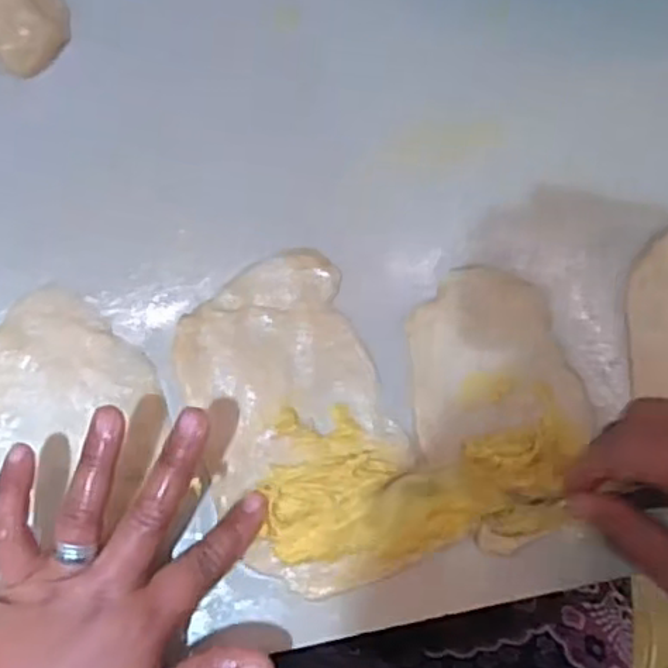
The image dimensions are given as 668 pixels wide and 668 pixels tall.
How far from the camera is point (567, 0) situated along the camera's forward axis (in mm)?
470

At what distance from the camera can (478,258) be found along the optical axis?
425mm

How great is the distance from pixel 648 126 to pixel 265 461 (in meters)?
0.289

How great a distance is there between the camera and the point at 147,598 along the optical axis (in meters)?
0.340

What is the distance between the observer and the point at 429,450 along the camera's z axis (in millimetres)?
399

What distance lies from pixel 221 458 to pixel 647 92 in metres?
0.313

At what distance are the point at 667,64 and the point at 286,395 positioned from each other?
284 millimetres

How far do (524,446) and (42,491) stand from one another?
23.1 cm

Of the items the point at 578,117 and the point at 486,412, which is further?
the point at 578,117

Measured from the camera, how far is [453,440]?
1.316ft

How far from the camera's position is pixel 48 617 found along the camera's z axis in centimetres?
33.1

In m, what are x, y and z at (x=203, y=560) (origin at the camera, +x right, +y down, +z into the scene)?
(-0.058, 0.101, 0.361)

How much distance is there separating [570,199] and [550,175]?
62mm

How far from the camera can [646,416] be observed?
0.329 meters

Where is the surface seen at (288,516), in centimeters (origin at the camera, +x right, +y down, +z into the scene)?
(-2.2, 8.7, 38.6)

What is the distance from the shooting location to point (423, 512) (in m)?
0.380

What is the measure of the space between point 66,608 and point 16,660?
0.027 m

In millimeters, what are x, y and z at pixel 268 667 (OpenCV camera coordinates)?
(-28, 143, 345)

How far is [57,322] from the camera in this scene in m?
0.398

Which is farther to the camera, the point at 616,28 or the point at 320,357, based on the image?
the point at 616,28
